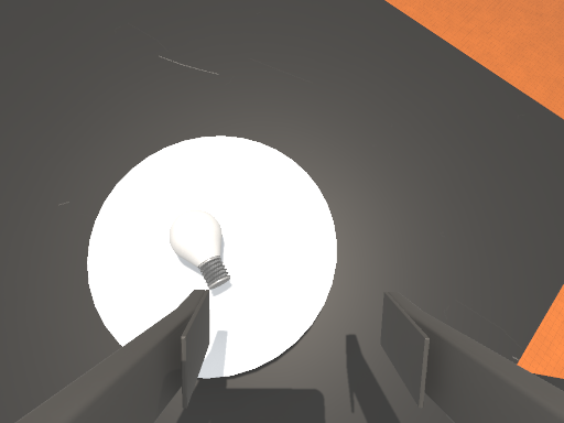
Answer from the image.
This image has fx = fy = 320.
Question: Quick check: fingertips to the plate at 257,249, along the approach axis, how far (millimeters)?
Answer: 87 mm

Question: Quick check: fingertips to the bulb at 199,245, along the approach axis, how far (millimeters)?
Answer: 61 mm

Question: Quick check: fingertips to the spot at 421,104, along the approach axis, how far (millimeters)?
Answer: 147 mm

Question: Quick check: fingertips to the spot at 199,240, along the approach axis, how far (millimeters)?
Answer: 61 mm

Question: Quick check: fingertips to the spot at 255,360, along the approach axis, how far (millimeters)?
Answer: 45 mm

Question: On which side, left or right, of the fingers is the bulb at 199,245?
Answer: Left

